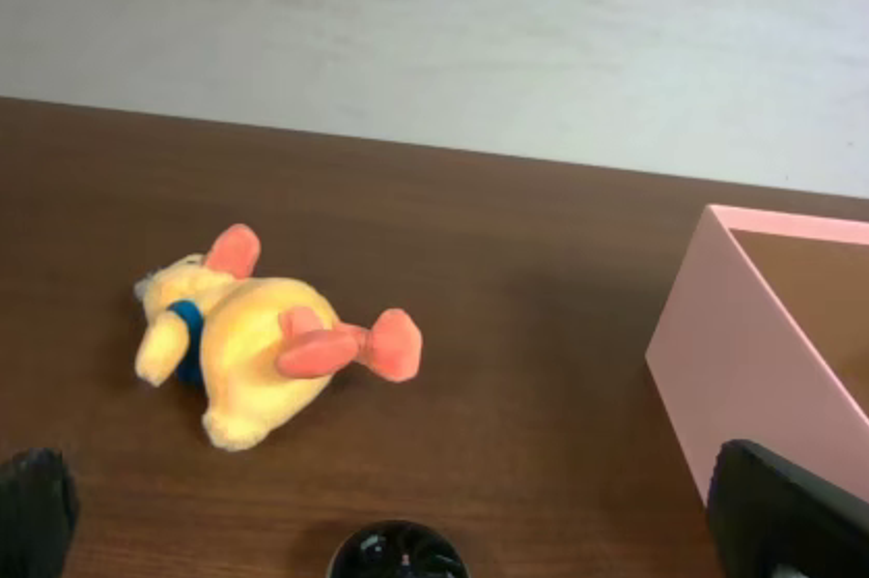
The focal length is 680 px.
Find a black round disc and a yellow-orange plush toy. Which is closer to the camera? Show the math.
Black round disc: at (397, 564), depth ~ 24.2 cm
Yellow-orange plush toy: at (249, 334), depth ~ 29.5 cm
Depths: 24.2 < 29.5
Closer to the camera: black round disc
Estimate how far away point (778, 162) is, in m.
0.618
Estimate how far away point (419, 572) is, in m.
0.240
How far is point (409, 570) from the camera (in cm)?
24.0
